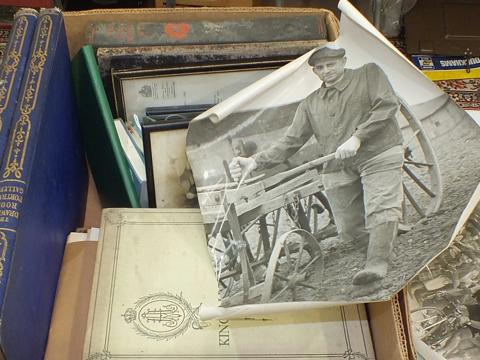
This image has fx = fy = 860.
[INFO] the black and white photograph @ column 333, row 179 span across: 259 mm
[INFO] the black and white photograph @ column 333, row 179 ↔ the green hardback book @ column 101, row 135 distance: 253 mm
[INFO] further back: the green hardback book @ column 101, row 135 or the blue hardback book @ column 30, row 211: the green hardback book
